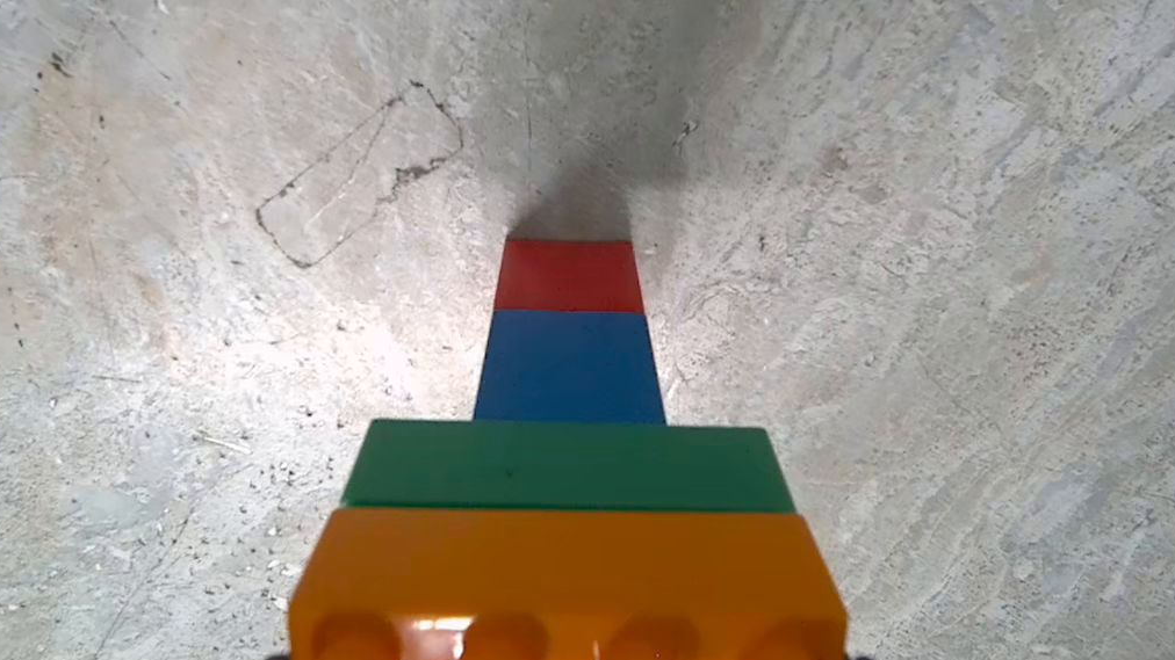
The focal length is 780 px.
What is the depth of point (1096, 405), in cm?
21.5
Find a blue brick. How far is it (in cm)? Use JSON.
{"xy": [568, 368], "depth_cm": 15.2}
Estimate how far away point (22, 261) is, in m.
0.198
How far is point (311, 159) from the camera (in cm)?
19.0
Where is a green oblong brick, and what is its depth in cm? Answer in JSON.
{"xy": [460, 464], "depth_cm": 10.9}
